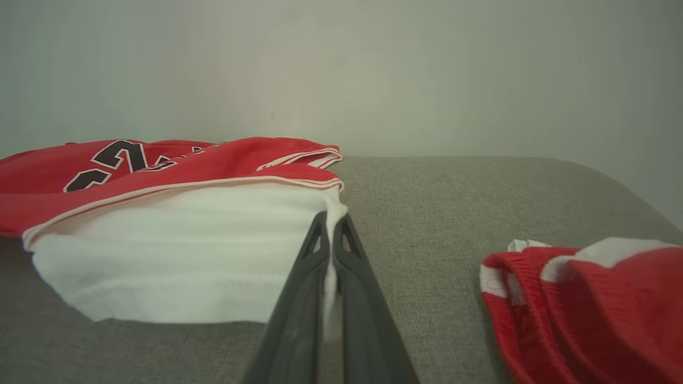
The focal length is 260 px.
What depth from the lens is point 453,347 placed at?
13.0 centimetres

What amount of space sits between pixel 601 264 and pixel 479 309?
60 mm

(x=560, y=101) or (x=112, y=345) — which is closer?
(x=112, y=345)

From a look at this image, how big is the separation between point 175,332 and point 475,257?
18.8cm

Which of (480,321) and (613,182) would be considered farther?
(613,182)

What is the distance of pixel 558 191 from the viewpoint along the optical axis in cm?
25.1

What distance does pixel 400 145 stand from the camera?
0.450 metres

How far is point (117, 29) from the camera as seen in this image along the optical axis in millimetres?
375

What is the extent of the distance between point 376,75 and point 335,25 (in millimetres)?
88

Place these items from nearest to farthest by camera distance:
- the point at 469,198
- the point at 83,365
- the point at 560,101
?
the point at 83,365 < the point at 469,198 < the point at 560,101

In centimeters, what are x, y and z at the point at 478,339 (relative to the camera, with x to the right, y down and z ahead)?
(7.0, 6.5, 13.3)

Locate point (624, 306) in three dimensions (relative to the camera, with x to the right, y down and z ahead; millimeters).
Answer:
(111, 37, 97)

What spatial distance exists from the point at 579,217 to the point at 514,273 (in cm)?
13.4

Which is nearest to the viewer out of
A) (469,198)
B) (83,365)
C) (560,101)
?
(83,365)

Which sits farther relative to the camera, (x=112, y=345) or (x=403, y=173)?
(x=403, y=173)

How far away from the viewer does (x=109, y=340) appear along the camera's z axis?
0.136 metres

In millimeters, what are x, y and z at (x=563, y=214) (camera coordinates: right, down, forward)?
(190, 1, 220)

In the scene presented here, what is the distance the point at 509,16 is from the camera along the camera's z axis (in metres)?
0.329

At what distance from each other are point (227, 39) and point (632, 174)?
708 mm

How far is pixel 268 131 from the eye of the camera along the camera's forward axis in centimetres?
45.7

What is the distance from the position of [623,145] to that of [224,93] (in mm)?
661

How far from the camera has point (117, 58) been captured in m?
0.399

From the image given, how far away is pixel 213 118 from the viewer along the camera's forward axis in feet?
1.474
